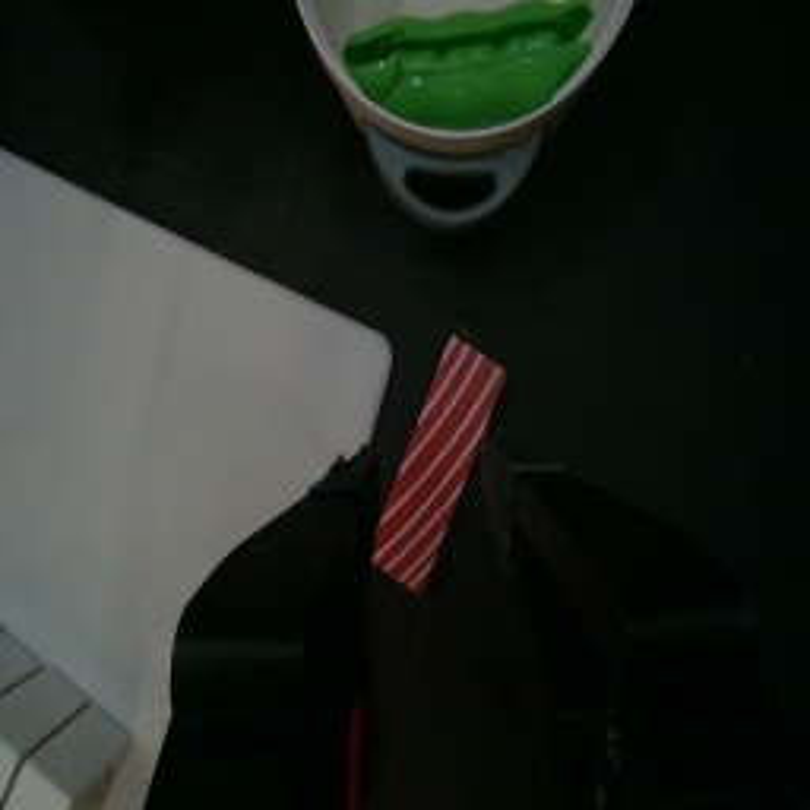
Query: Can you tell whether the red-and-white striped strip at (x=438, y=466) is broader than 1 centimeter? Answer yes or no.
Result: yes
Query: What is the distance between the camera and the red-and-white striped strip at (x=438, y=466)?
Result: The camera is 20.0 centimeters from the red-and-white striped strip at (x=438, y=466).
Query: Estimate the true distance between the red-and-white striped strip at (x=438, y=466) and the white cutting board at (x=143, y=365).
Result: approx 13.3 centimeters
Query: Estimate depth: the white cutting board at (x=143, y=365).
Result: Roughly 21.7 centimeters from the viewpoint.
